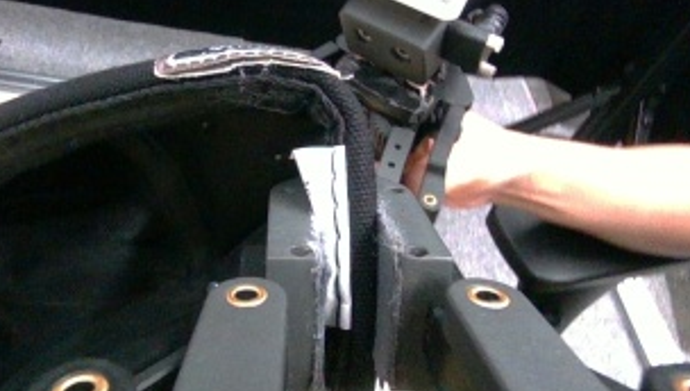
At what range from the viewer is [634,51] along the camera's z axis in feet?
5.09

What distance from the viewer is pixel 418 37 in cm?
20.9

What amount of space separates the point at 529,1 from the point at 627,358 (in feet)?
3.31

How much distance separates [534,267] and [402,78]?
23.4cm

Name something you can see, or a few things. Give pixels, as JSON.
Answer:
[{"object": "cap", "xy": [39, 255]}]

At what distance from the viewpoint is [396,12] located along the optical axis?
0.21m

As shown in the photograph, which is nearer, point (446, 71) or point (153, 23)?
point (446, 71)

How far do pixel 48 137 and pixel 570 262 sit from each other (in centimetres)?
40.4

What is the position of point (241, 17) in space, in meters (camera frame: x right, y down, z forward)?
(-0.291, -0.501, 1.351)

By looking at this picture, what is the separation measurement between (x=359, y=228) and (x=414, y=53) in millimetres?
139

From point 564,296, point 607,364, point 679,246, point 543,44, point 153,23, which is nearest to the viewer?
point 679,246

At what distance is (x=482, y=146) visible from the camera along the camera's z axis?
349mm

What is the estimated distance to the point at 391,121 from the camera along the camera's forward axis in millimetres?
231

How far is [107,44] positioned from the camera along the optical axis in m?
1.36

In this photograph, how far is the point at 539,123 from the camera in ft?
4.93

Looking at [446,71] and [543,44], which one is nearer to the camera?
[446,71]

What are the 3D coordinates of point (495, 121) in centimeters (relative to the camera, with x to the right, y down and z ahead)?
(49.1, -24.4, 167.7)

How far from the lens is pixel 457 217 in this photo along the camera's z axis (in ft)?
4.51
